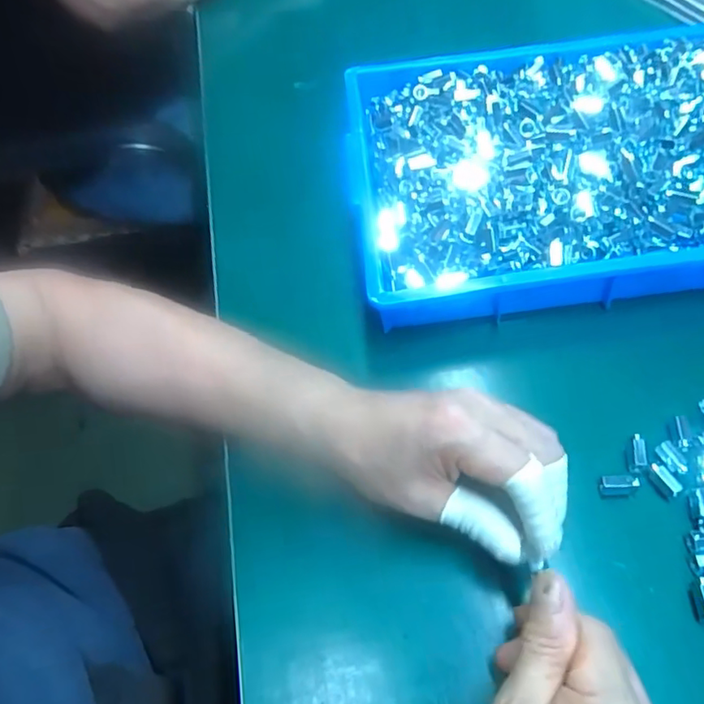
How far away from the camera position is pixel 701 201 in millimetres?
379

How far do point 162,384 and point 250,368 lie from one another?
58 mm

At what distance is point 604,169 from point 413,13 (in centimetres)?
62.5

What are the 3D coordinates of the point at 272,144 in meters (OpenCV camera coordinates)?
(-0.105, -0.288, 0.838)

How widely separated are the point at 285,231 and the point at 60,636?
62.8 centimetres

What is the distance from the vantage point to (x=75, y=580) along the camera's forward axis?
0.448 m

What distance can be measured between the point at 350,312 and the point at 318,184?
0.627 feet

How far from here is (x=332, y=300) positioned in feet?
2.925

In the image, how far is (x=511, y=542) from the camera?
0.275 m

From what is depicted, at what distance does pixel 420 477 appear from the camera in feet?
0.922

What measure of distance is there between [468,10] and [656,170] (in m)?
0.633

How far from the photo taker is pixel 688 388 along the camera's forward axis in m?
0.346

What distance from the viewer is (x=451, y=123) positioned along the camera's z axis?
1.479 feet

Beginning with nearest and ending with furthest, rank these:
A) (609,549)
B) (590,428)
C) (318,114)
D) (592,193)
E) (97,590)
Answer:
1. (609,549)
2. (590,428)
3. (592,193)
4. (97,590)
5. (318,114)

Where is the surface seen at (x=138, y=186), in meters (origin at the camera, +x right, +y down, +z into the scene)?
(-0.326, -0.253, 0.945)

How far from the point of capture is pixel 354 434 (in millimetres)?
302

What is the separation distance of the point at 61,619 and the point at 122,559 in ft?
0.387

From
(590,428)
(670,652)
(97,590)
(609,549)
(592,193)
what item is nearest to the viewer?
(670,652)

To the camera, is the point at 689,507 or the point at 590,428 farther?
the point at 590,428

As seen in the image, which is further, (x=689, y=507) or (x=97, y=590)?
(x=97, y=590)

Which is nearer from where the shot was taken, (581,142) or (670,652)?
(670,652)

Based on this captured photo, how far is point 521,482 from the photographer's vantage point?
0.846ft

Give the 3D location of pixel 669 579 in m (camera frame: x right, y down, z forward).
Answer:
(0.179, 0.128, 0.291)
